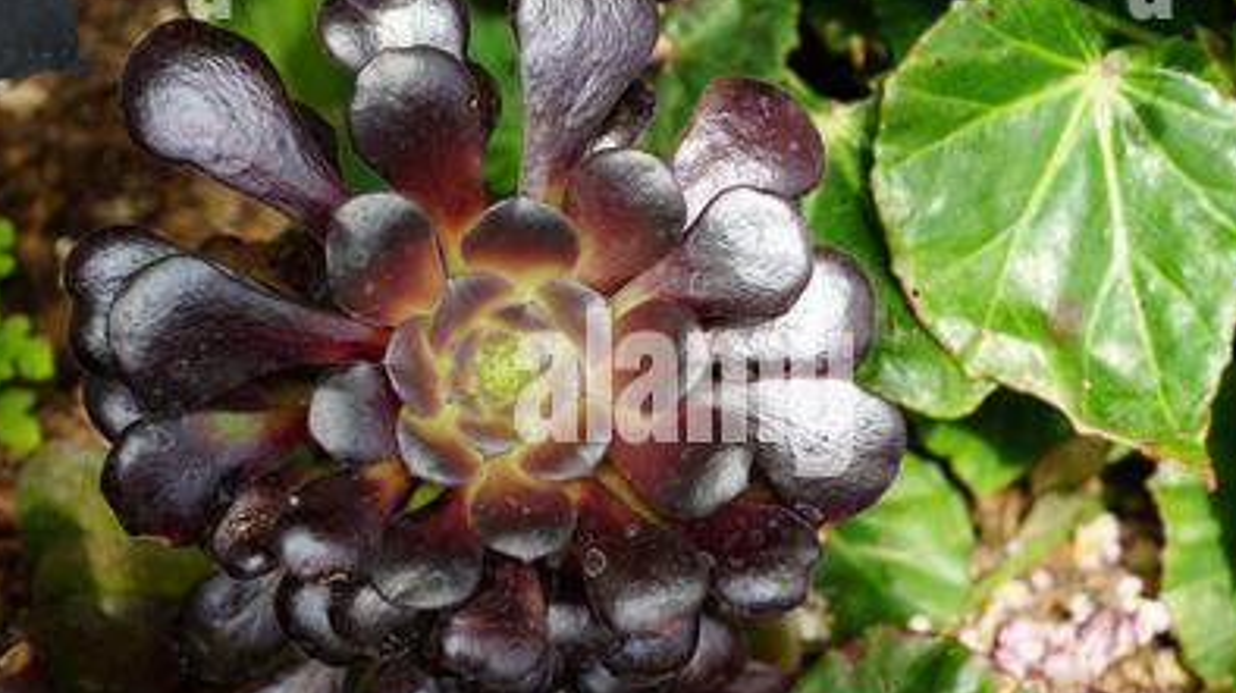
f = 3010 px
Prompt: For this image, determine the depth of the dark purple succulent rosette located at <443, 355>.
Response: Depth: 676 millimeters.

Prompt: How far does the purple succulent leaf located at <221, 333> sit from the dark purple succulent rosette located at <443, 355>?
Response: Just about 50 millimeters.

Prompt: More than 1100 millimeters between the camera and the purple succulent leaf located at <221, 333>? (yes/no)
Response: No.

